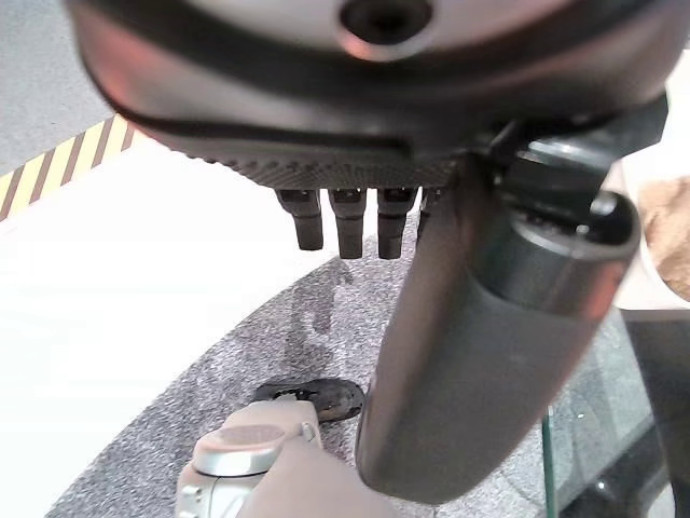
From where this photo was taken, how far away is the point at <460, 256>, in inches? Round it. Its depth is about 2 in.
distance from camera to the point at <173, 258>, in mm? The point at <173, 258> sits about 566 mm away.
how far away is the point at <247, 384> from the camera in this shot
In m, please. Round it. 0.54 m from the camera.
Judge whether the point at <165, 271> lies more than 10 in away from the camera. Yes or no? yes
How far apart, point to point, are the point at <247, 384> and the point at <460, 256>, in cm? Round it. approx 56 cm
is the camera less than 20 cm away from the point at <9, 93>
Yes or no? no
